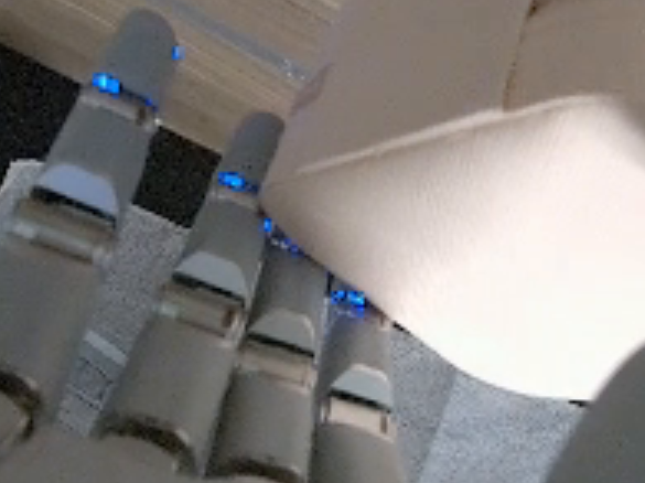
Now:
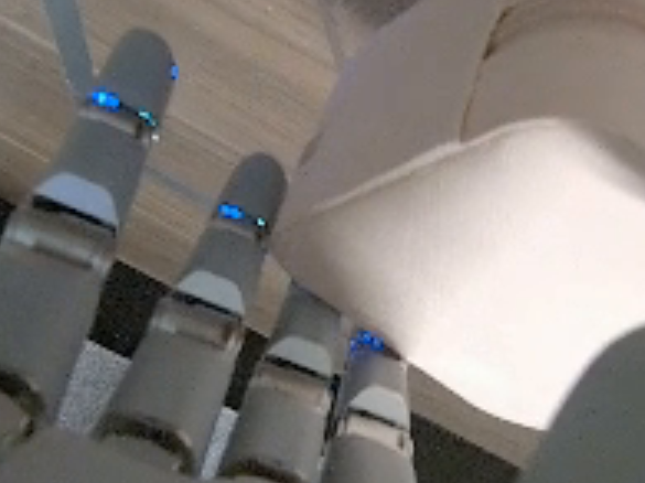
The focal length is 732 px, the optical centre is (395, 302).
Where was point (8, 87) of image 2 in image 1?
out of view
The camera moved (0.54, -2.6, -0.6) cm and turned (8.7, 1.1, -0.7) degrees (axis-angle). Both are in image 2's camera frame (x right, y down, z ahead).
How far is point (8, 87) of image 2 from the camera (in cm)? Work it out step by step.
Same point in image 1: out of view, so can't triangulate
Estimated depth ≈ 42.4 cm
